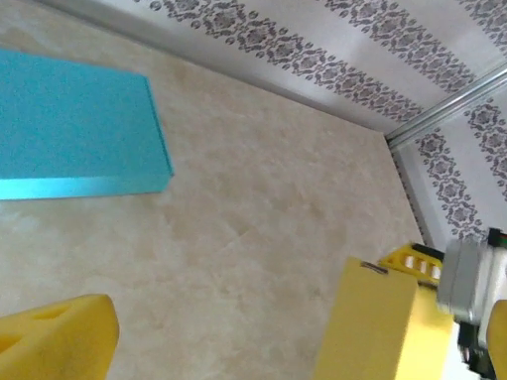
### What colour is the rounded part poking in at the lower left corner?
It is yellow.

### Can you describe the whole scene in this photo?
A camera looks down at a tilted angle on a mottled beige surface, with a bright blue-green box lying at the left. Yellow parts show at the lower left and lower right, with a blurry whitish object near the right edge. Behind the surface is a pale backdrop with bands of dark ornamental pattern.

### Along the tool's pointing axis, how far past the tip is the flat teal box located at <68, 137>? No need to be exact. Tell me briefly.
About 26 centimetres along the axis.

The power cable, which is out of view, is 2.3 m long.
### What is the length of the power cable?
2.3 m

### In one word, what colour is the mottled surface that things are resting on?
Beige

